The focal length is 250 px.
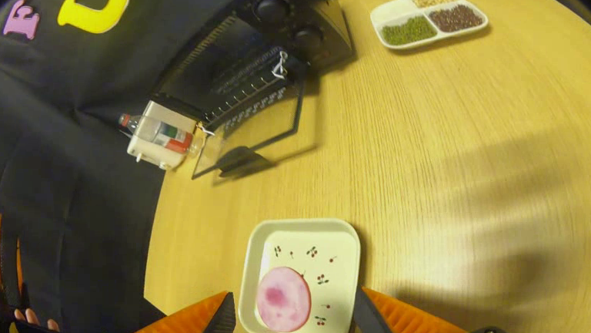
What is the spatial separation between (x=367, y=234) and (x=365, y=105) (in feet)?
0.551

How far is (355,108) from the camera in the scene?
28.7 cm

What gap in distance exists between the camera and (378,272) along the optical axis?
0.187 metres

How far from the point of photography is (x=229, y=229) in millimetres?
359

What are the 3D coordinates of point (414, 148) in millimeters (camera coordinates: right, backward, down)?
(113, -215, -22)

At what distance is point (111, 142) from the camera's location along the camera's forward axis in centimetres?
82.9

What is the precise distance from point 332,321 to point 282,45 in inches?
14.65

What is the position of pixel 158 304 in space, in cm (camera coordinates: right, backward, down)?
(-35.7, -46.6, 39.2)

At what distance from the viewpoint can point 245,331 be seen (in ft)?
0.796

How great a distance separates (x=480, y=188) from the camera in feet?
0.515

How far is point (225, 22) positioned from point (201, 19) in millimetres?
416

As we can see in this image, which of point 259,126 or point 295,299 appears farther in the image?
point 259,126

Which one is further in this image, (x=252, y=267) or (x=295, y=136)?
(x=295, y=136)

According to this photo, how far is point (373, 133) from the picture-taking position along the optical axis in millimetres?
256

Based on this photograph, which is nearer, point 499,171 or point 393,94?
point 499,171

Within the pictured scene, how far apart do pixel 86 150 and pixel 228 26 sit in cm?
98.8

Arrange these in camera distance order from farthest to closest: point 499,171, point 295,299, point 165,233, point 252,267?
1. point 165,233
2. point 252,267
3. point 295,299
4. point 499,171

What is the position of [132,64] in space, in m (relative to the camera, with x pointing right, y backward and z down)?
(-0.520, -0.610, -0.399)

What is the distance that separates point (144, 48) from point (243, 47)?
42.8 cm

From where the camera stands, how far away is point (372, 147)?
250mm

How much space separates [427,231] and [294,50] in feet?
0.971

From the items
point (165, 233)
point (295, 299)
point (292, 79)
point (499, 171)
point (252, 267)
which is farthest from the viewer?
point (165, 233)

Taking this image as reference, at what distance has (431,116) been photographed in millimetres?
213
